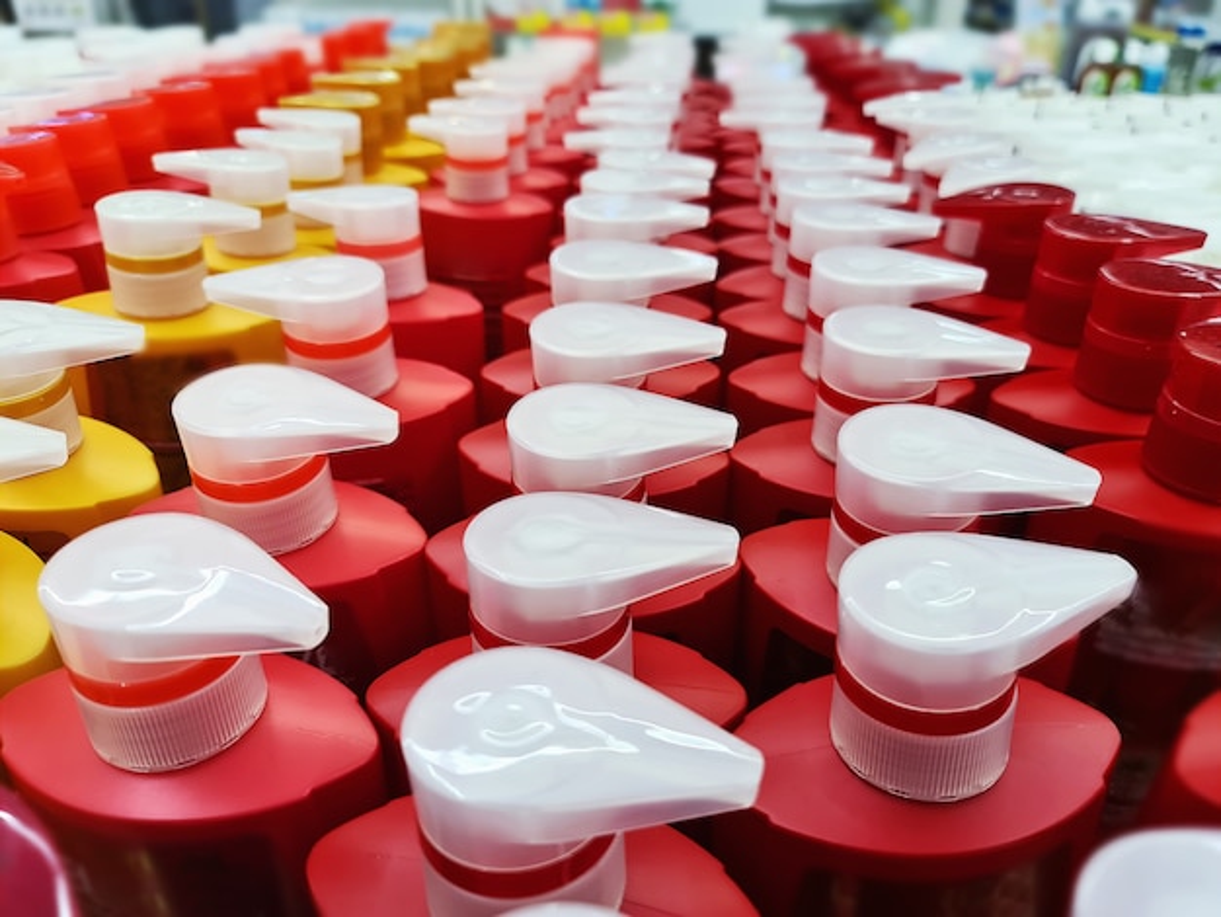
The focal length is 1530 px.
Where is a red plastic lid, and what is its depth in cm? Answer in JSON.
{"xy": [1106, 242], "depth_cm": 42.4}
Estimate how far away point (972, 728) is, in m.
0.309
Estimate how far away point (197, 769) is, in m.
0.319
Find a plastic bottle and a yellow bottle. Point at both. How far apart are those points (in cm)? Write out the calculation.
Plastic bottle: pixel (576, 598), depth ≈ 31.1 cm
Yellow bottle: pixel (166, 313), depth ≈ 44.2 cm
Difference across the image ≈ 14.0 cm
Depth difference = 44.2 − 31.1 = 13.1 cm
Distance = √(difference across the image² + depth difference²) = √(14.0² + 13.1²) = 19.2 cm
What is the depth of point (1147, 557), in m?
0.370
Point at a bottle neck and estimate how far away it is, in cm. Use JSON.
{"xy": [274, 504], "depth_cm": 36.5}
